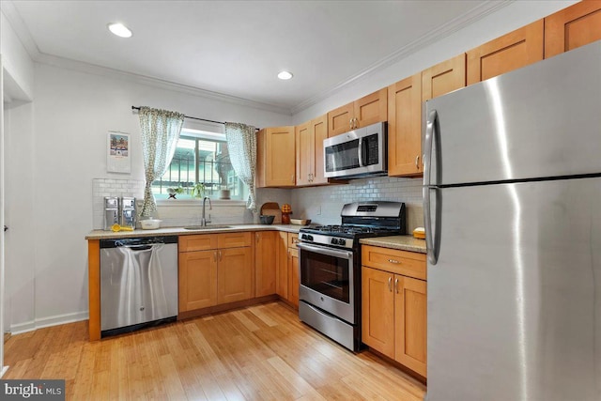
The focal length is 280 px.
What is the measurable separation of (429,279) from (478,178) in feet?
2.03

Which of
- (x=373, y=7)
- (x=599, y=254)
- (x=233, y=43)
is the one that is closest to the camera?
(x=599, y=254)

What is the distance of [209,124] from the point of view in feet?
12.4

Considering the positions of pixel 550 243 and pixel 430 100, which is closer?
pixel 550 243

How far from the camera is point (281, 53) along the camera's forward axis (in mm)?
2773

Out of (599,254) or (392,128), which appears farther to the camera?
(392,128)

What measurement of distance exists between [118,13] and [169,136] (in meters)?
1.43

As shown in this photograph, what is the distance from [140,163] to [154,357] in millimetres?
2106

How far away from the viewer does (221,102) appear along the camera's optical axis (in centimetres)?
389

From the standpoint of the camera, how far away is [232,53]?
9.12ft

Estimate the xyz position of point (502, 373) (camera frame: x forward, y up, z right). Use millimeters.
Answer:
(1300, -790, 925)

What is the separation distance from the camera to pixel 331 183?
11.0 feet

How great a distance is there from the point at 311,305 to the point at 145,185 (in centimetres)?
233

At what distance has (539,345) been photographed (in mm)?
1192

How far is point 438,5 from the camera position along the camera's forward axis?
6.89ft

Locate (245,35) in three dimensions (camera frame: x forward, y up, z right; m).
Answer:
(2.47, 1.43, -0.48)

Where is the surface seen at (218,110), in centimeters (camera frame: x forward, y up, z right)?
(387, 123, -112)

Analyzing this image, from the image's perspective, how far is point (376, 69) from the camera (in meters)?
3.04

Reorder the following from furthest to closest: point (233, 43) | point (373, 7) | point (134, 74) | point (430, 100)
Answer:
1. point (134, 74)
2. point (233, 43)
3. point (373, 7)
4. point (430, 100)

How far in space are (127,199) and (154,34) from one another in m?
1.72

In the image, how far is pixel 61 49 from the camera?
2.72m

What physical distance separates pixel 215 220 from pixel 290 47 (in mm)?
2309
